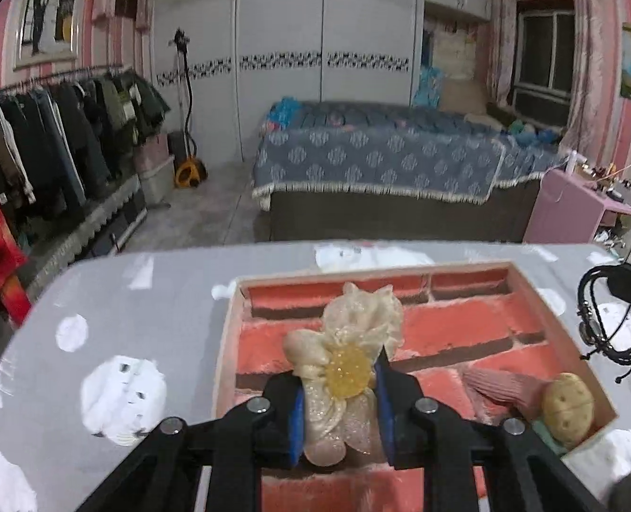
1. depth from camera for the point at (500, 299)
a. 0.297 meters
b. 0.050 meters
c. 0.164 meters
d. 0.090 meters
a. 0.297 meters
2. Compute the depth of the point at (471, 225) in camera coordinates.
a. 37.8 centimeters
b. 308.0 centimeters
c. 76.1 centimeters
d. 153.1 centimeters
d. 153.1 centimeters
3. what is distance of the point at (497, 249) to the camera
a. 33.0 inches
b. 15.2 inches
b. 15.2 inches
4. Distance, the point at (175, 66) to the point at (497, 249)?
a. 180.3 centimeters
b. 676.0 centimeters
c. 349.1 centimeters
c. 349.1 centimeters
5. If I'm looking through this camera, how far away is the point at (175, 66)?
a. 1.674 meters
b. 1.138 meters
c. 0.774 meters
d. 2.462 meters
d. 2.462 meters
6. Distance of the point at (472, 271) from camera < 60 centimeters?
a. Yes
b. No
a. Yes
